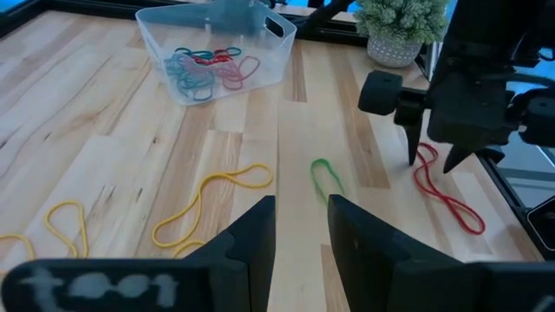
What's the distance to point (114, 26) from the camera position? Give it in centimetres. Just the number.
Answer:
51.5
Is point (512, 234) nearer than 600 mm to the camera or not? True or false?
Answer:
true
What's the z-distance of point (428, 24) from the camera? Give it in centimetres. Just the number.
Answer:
44.5
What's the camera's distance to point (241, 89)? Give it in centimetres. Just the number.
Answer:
41.4
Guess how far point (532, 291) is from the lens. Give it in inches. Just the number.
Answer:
1.4
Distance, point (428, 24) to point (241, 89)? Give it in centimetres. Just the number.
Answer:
31.7
